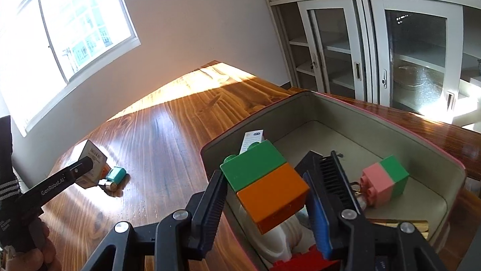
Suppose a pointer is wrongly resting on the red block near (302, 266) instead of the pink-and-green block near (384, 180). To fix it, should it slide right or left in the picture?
right

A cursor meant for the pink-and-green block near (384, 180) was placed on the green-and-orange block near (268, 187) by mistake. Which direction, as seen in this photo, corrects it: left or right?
right

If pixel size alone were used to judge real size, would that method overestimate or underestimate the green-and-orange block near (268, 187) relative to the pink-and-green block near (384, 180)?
overestimate

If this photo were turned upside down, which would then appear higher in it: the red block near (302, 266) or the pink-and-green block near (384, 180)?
the red block

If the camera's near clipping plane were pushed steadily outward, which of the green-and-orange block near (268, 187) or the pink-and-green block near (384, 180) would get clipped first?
the green-and-orange block

